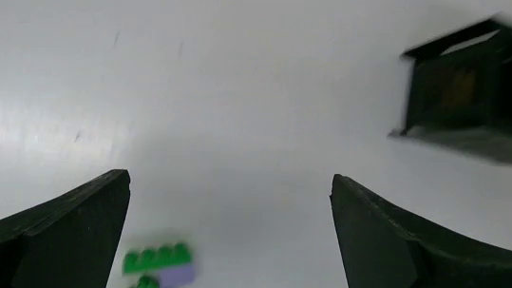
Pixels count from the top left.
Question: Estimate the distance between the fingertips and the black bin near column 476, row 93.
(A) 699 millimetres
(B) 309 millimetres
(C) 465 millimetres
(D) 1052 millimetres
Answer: B

